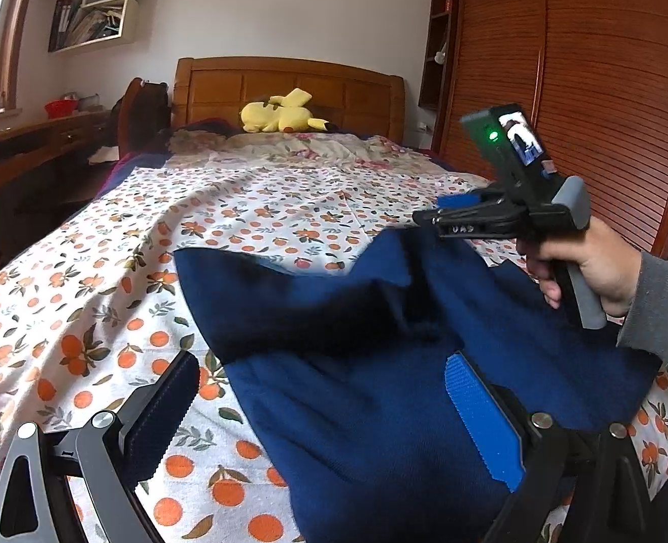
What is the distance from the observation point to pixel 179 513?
5.04 inches

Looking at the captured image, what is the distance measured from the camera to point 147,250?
0.393 m

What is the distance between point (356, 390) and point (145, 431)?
185 millimetres

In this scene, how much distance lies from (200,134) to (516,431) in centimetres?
169.4

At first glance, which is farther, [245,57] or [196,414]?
[245,57]

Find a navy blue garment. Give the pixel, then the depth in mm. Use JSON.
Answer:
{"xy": [375, 382], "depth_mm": 238}

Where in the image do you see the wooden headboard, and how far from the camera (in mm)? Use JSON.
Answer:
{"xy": [289, 84], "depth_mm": 1644}

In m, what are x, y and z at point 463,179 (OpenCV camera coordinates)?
(0.481, -0.338, 1.048)

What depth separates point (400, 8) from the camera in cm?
158.2

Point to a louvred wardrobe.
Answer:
(602, 79)

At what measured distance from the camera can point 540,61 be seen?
0.867m

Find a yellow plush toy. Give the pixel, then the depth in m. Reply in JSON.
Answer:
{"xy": [281, 112], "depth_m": 1.552}

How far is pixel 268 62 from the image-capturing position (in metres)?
1.570

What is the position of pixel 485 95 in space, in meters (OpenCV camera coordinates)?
(0.792, -0.901, 1.282)

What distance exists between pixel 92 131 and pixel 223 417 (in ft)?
5.965

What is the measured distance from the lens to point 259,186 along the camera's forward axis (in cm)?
80.3

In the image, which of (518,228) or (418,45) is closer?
(518,228)

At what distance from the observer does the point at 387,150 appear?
1.611 meters

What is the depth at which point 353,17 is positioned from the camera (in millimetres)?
1569

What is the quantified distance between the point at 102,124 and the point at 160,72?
49.5 cm

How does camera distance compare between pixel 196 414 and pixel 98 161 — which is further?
pixel 98 161
